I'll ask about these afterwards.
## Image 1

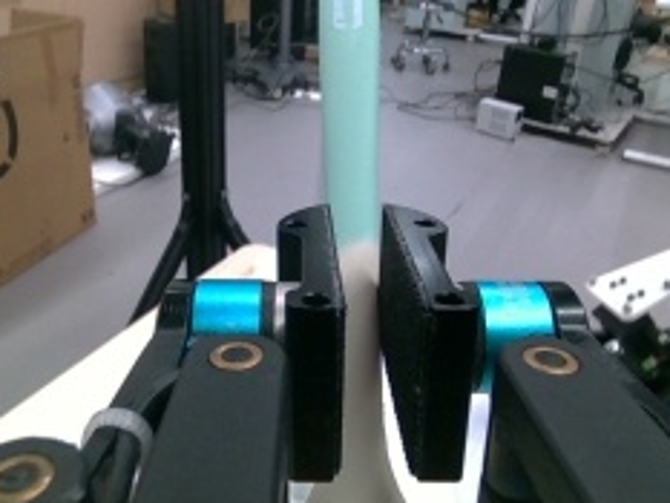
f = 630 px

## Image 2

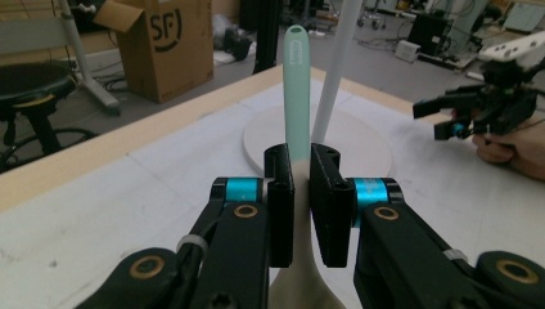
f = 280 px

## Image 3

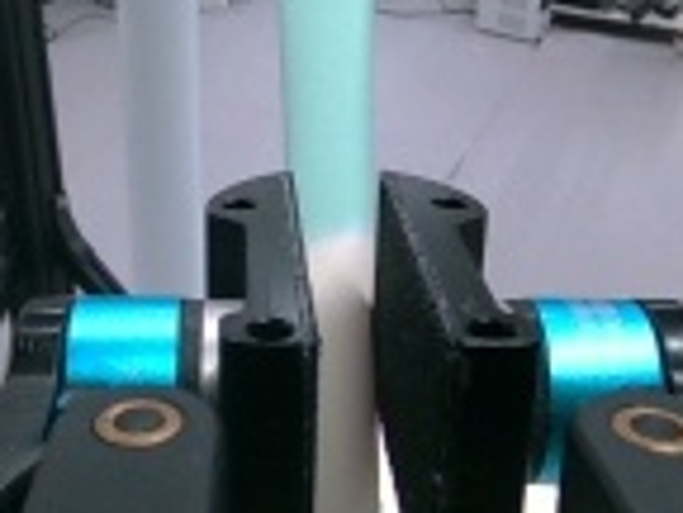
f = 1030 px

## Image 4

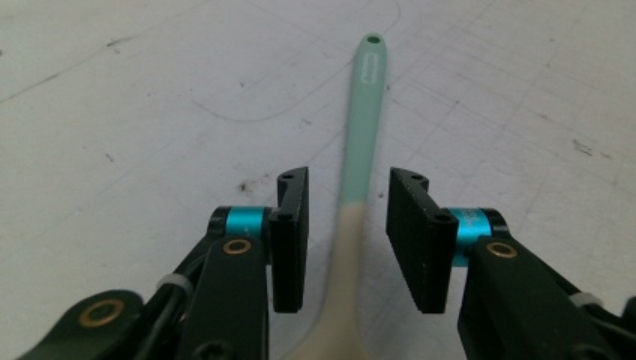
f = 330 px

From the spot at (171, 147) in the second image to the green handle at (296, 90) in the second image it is 0.29 m.
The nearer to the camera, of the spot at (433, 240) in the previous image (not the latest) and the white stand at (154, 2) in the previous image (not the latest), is the spot at (433, 240) in the previous image (not the latest).
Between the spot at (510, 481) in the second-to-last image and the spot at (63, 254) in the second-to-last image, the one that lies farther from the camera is the spot at (63, 254) in the second-to-last image.
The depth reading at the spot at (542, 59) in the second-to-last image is 3.00 m.
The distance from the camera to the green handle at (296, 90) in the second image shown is 0.13 m.
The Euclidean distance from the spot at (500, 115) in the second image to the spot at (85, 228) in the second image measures 0.48 m.
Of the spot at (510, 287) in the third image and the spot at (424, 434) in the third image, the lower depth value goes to the spot at (424, 434) in the third image.
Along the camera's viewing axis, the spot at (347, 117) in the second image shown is 0.45 m out.
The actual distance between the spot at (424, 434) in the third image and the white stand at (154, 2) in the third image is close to 0.16 m.
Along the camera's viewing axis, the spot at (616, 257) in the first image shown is 2.14 m out.
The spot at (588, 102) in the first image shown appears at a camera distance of 3.28 m.
